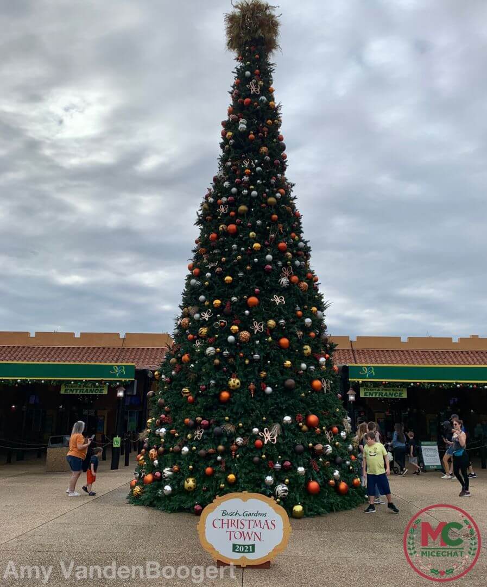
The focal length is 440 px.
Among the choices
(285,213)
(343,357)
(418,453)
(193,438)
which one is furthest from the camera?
(343,357)

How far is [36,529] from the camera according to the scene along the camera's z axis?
18.8ft

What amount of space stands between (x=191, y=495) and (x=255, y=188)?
512cm

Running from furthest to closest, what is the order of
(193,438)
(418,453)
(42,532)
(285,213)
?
(418,453)
(285,213)
(193,438)
(42,532)

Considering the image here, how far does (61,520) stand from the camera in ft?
20.3

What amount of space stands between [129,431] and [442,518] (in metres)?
17.1

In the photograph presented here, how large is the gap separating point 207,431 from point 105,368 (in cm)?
832

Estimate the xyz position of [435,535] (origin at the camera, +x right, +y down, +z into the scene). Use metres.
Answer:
(2.27, 2.86, 5.25)

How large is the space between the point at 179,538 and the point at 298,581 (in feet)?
5.81

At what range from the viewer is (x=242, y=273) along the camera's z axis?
7395mm

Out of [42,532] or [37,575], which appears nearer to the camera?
[37,575]

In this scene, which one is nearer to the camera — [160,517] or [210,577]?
[210,577]

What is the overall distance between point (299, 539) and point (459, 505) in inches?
158

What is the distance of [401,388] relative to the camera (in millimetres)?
15156

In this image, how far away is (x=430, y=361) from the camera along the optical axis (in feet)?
60.8

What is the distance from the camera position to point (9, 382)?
14.7m

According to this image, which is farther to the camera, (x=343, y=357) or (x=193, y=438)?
(x=343, y=357)

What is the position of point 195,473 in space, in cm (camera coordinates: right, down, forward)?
(-71, 268, 658)

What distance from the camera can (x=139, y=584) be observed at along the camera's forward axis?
3.91 meters

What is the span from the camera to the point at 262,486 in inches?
248

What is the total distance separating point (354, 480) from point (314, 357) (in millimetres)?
2074

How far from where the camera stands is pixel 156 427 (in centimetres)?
733

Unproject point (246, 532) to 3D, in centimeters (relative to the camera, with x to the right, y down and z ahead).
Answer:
(3, 227, 420)
